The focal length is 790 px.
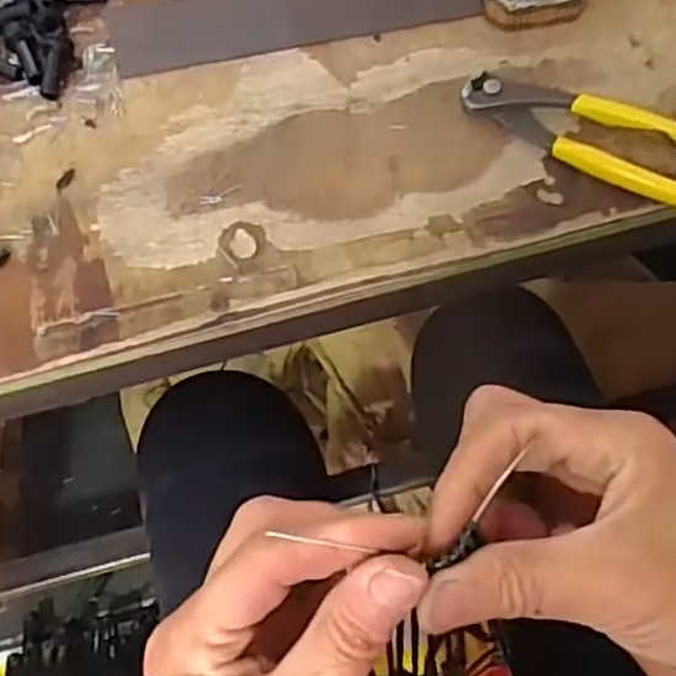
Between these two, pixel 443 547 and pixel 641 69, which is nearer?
pixel 443 547

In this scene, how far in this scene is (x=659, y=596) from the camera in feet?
0.71

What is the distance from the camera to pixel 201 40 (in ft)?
1.52

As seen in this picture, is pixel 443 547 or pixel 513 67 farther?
pixel 513 67

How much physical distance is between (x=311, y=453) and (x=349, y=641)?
270 millimetres

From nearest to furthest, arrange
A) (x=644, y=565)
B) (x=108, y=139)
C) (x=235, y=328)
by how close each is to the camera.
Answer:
(x=644, y=565), (x=235, y=328), (x=108, y=139)

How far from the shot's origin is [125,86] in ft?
1.53

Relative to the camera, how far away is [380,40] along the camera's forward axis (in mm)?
461

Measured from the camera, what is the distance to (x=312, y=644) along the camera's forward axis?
225 mm

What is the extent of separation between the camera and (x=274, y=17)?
459mm

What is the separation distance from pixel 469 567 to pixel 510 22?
1.117 feet

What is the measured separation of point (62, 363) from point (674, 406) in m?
0.86

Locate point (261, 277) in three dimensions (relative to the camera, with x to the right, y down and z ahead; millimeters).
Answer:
(-40, -32, 413)

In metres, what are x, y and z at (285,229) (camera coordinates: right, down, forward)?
(-0.028, -0.058, 0.422)

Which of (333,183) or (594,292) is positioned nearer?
(333,183)

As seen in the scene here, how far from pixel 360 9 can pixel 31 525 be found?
35.39 inches

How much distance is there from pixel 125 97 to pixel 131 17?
0.164 feet

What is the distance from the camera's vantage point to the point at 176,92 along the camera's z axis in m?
0.46

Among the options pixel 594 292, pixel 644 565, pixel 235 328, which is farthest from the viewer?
pixel 594 292

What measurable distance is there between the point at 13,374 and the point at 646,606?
12.47 inches

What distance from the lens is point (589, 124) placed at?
0.42 meters

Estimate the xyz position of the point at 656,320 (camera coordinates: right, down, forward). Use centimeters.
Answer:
(42.2, -2.4, 102.6)

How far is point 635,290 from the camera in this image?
1.04 metres
